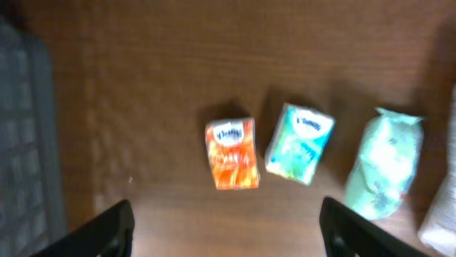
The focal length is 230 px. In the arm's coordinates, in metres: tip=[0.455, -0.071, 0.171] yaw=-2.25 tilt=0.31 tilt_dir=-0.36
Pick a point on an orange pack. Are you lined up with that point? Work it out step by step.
Orange pack: pixel (230, 133)
Spot straight below the gripper: (242, 137)
Error right in the image ≈ -0.013 m
Error up in the image ≈ 0.004 m
Image right, in the arm's axes = (cos(yaw), sin(yaw)) = (cos(-2.25), sin(-2.25)) = (-0.628, -0.778)
Image up, in the arm's axes = (-sin(yaw), cos(yaw)) = (0.778, -0.628)
Move = error right × image right + error up × image up = -0.013 × (-0.628, -0.778) + 0.004 × (0.778, -0.628) = (0.011, 0.008) m
Goal = tip + move = (0.455, -0.071) + (0.011, 0.008) = (0.466, -0.063) m
Length of the move = √(0.011² + 0.008²) = 0.014 m
Lined up (within 0.02 m)? 0.014 < 0.02, so yes
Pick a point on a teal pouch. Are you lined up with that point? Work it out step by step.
Teal pouch: pixel (304, 126)
Spot straight below the gripper: (242, 137)
Error right in the image ≈ 0.063 m
Error up in the image ≈ 0.014 m
Image right, in the arm's axes = (cos(yaw), sin(yaw)) = (cos(-2.25), sin(-2.25)) = (-0.628, -0.778)
Image up, in the arm's axes = (-sin(yaw), cos(yaw)) = (0.778, -0.628)
Move = error right × image right + error up × image up = 0.063 × (-0.628, -0.778) + 0.014 × (0.778, -0.628) = (-0.029, -0.058) m
Goal = tip + move = (0.455, -0.071) + (-0.029, -0.058) = (0.426, -0.129) m
Length of the move = √((-0.029)² + (-0.058)²) = 0.065 m
Lined up (within 0.02 m)? 0.065 ≥ 0.02, so no
